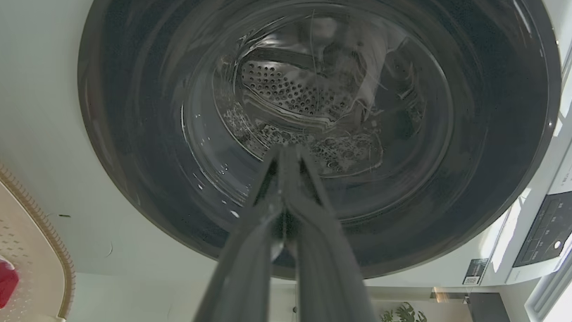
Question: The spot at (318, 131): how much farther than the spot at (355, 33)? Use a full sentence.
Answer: The depth of the spot at (318, 131) exceeds that of the spot at (355, 33) by 9.3 cm.

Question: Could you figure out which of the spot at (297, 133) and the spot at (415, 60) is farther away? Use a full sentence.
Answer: Between the spot at (297, 133) and the spot at (415, 60), the greater distance from the camera belongs to the spot at (297, 133).

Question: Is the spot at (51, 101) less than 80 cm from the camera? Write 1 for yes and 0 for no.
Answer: 1

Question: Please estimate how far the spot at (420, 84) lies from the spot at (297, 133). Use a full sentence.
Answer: The distance from the spot at (420, 84) to the spot at (297, 133) is 15.0 cm.

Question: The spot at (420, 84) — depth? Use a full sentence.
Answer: In camera coordinates, the spot at (420, 84) has a depth of 34.4 cm.

